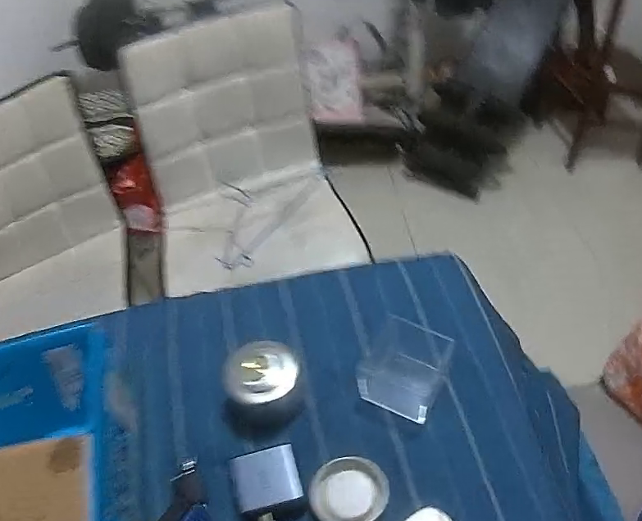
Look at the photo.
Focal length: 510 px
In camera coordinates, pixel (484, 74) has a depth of 168.6 cm.
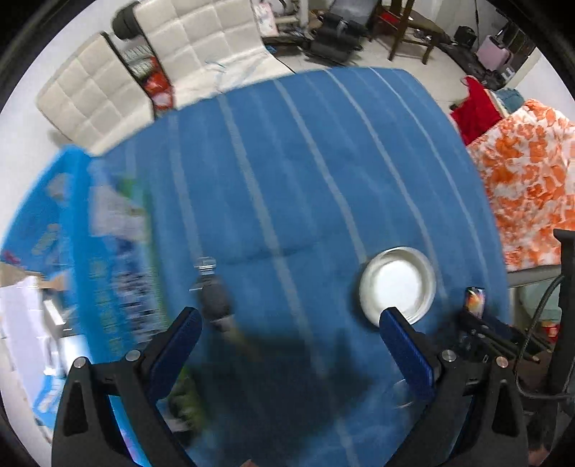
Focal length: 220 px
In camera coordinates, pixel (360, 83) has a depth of 21.0 cm.
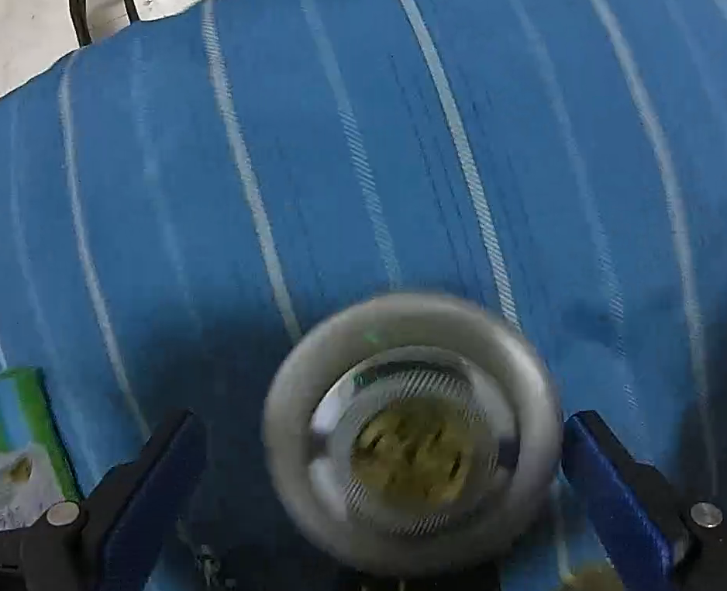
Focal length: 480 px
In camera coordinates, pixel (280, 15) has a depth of 13.3 cm.
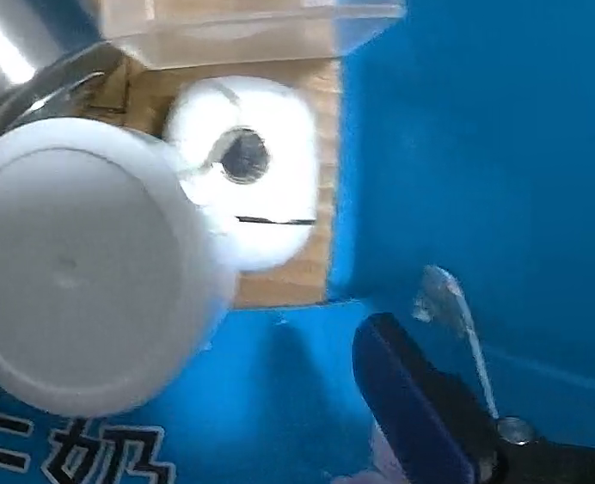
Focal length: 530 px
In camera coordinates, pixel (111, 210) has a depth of 10.5 cm.
